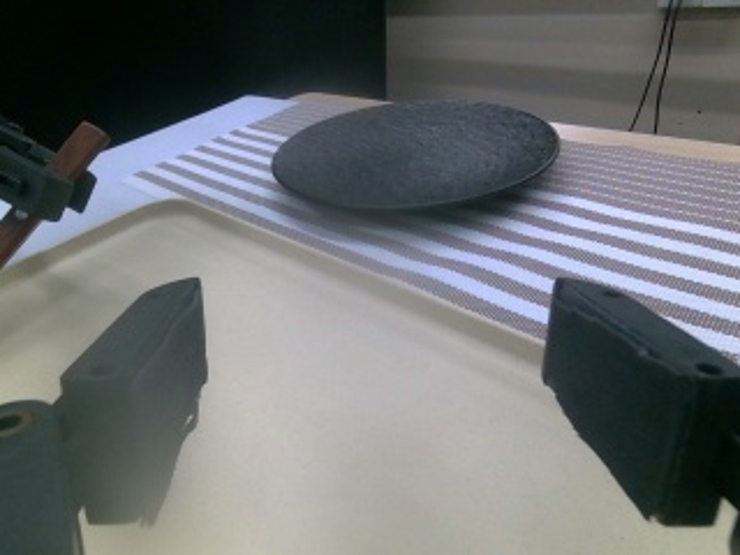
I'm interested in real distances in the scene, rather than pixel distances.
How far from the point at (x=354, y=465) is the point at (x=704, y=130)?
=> The real-world distance between the point at (x=704, y=130) and the point at (x=354, y=465) is approximately 57.5 inches.
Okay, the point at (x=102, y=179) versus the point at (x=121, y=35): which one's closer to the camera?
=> Of the point at (x=102, y=179) and the point at (x=121, y=35), the one in front from the camera's view is the point at (x=102, y=179).
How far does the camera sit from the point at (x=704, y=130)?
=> The camera sees the point at (x=704, y=130) at a depth of 51.3 inches.
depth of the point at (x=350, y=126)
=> From where the picture was taken, the point at (x=350, y=126) is about 17.4 inches away.
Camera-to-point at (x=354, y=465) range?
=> Looking through the camera, the point at (x=354, y=465) is about 7.1 inches away.
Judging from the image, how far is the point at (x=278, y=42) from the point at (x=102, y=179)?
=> Going straight from the point at (x=278, y=42) to the point at (x=102, y=179) covers 27.7 inches.
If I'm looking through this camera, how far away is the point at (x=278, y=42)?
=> The camera sees the point at (x=278, y=42) at a depth of 40.3 inches.
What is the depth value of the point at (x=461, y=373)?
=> The distance between the lens and the point at (x=461, y=373) is 8.3 inches.
